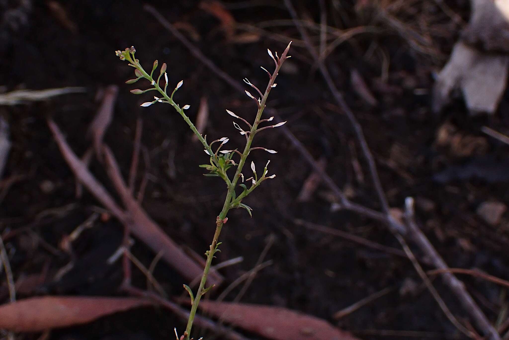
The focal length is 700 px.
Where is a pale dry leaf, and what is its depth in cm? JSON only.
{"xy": [202, 117], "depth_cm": 26.9}
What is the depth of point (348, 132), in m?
0.273
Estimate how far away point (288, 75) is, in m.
0.285
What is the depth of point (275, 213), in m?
0.251
